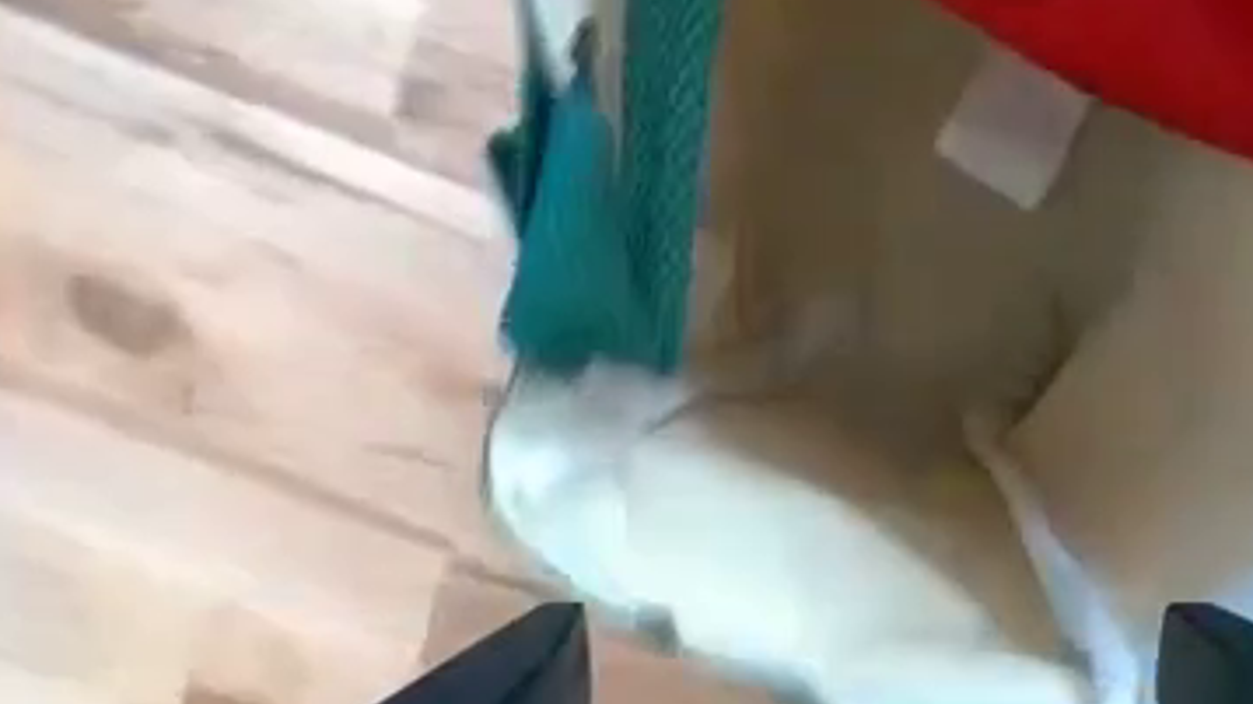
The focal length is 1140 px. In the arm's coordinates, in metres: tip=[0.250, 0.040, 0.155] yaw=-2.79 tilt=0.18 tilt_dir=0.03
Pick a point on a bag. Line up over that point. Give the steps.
Bag: at (943, 411)
Going straight down, the gripper lands at: (956, 325)
Error right in the picture ≈ -0.002 m
Error up in the picture ≈ -0.020 m
Picture right, in the arm's axes = (cos(yaw), sin(yaw)) = (cos(-2.79), sin(-2.79)) = (-0.939, -0.344)
Picture up, in the arm's axes = (-sin(yaw), cos(yaw)) = (0.344, -0.939)
Move = error right * picture right + error up * picture up = -0.002 * (-0.939, -0.344) + (-0.020) * (0.344, -0.939) = (-0.005, 0.019) m
New position = tip + move = (0.250, 0.040) + (-0.005, 0.019) = (0.245, 0.059) m
Length of the move = sqrt((-0.005)^2 + 0.019^2) = 0.01965 m
Lined up before the move (within 0.02 m)? 0.01965 < 0.02, so yes
